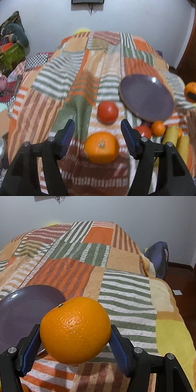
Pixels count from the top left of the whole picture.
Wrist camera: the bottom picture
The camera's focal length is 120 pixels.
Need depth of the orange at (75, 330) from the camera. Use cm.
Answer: That's 8.3 centimetres.
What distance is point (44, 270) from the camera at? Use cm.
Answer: Around 32.4 centimetres.
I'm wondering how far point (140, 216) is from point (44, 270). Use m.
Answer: Just about 1.291 metres.
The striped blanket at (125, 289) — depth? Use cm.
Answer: I'd estimate 27.9 centimetres.
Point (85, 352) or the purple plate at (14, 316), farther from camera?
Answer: I'd go with the purple plate at (14, 316).
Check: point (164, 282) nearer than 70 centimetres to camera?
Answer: Yes
